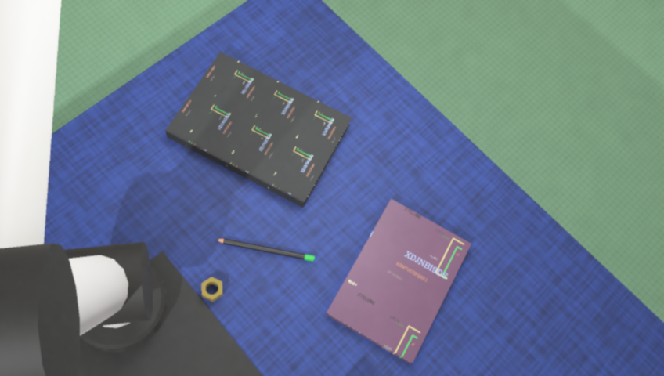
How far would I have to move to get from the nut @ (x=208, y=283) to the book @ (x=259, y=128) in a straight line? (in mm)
225
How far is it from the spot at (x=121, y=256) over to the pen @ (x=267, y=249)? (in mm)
217
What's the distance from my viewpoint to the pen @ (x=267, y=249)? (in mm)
868
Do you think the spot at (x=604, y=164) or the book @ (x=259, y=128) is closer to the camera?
book @ (x=259, y=128)
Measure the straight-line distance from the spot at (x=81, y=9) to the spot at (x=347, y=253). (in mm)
1185
